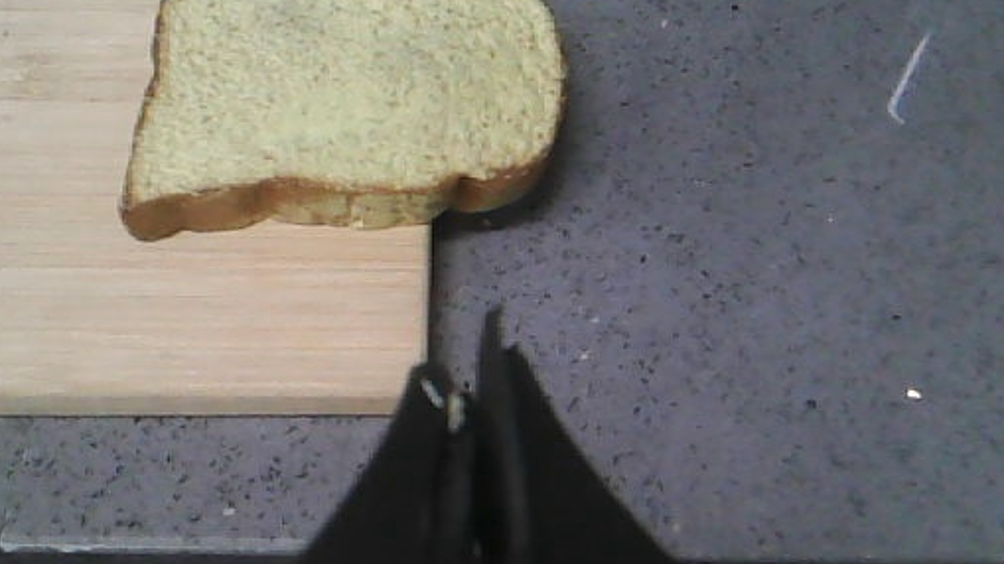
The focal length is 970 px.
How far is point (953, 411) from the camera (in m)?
0.29
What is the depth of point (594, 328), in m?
0.30
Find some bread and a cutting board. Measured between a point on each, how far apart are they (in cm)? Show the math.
Bread: at (344, 95), depth ≈ 32.0 cm
Cutting board: at (66, 133), depth ≈ 33.0 cm
Offset in the image plane ≈ 9.6 cm
Depth offset = 33.0 - 32.0 = 1.0 cm
Distance = sqrt(offset in the image plane^2 + depth offset^2) = sqrt(9.6^2 + 1.0^2) = 9.7 cm
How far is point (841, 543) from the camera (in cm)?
26.7
